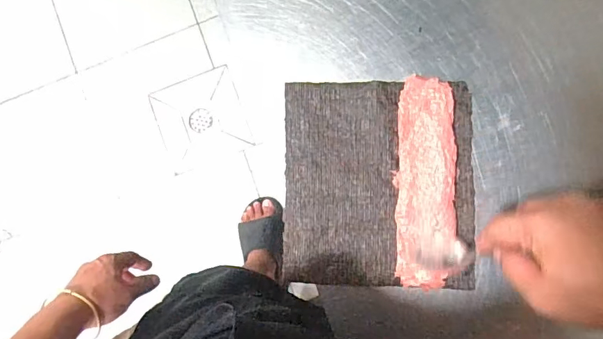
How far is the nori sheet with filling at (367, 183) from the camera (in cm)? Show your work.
Edge pixels: (379, 80), (379, 286)
Actual size ~ 20.1 cm
Size in the image = 286 - 80 = 206 px
Focal length ~ 450 px
Distance = focal length * actual size / size in the image = 450 * 20.1 / 206 = 43.9 cm
